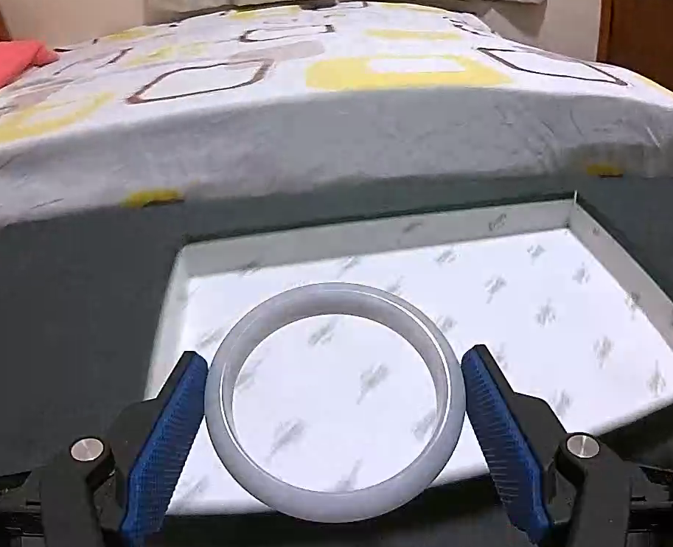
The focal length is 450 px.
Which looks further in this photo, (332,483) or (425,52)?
(425,52)

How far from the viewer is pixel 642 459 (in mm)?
189

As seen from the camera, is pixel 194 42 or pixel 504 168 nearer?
pixel 504 168

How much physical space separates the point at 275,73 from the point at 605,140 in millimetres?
467

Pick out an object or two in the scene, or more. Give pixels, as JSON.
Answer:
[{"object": "white bangle", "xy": [334, 400]}]

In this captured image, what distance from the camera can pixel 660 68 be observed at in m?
1.75

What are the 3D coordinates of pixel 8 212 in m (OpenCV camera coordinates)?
(-0.447, -0.075, 0.493)

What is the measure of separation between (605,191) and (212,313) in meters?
0.44

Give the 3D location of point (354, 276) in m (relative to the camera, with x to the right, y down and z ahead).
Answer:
(0.013, 0.002, 0.328)

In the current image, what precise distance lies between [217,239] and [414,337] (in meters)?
0.23

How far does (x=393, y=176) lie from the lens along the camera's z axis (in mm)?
500

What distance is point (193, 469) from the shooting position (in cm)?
20.9

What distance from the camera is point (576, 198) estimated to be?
34.3 cm

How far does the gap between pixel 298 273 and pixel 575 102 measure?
40.8 centimetres

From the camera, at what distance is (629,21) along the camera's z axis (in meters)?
1.60

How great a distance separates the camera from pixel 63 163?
1.596 feet

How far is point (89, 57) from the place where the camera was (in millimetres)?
1108
